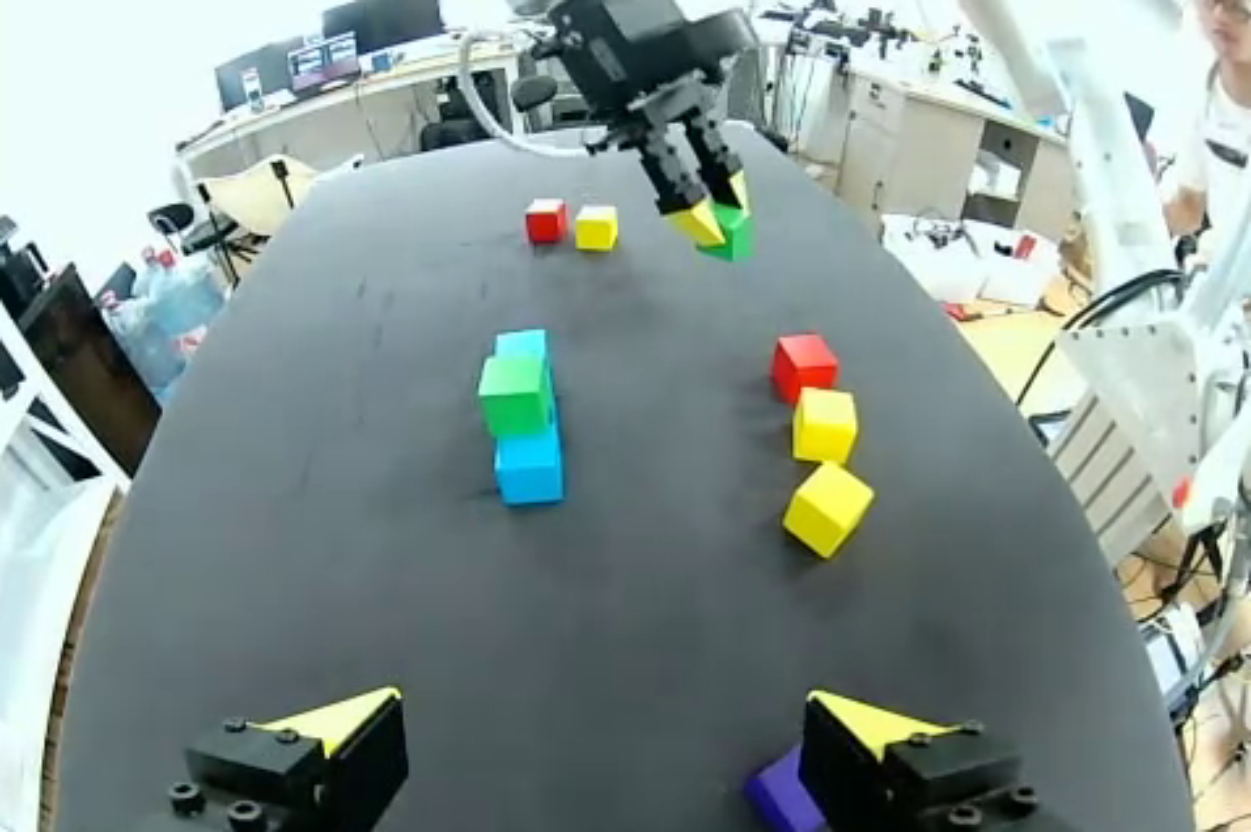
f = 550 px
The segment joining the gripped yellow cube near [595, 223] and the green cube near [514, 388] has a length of 253 mm.
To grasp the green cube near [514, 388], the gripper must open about 34 mm.
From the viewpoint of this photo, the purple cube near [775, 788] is 173 mm away.
